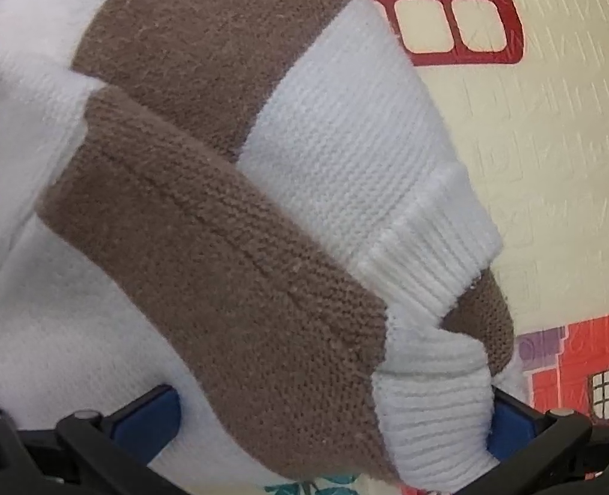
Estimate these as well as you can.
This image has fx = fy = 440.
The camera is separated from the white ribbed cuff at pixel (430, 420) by 106 mm.
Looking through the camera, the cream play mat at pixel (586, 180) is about 160 mm away.
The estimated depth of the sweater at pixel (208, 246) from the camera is 115 mm.
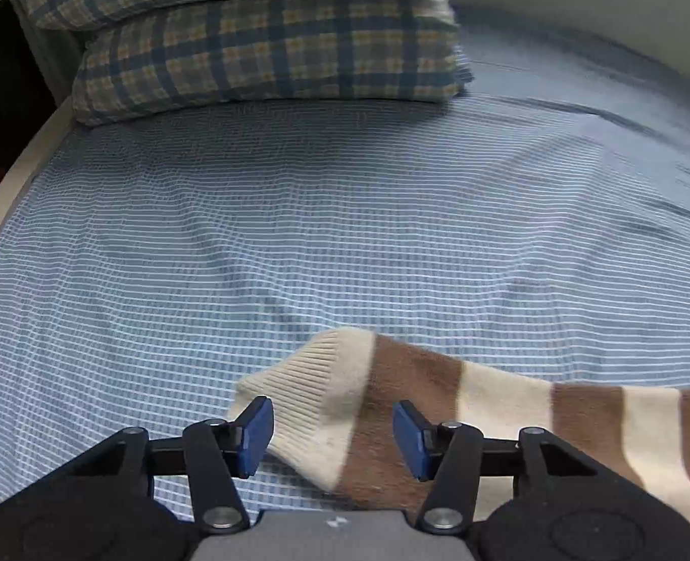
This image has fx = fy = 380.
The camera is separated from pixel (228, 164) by 389 mm.
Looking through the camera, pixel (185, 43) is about 370 mm away.
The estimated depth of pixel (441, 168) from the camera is 380 mm.
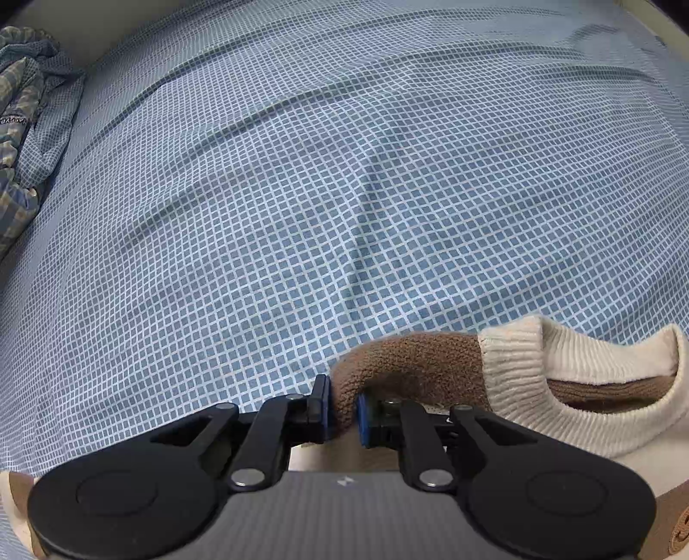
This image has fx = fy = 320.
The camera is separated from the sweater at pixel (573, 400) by 139 mm.
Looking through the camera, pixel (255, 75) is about 264 mm away.
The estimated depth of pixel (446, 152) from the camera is 209 mm.
